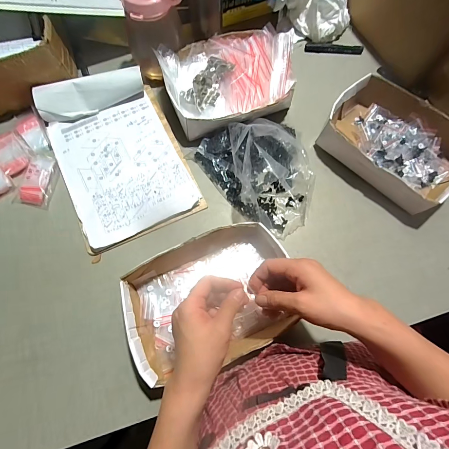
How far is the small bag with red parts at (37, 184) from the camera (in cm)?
51.9
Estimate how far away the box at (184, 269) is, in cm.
44.1
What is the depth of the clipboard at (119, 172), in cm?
53.1
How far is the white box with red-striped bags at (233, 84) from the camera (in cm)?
55.9
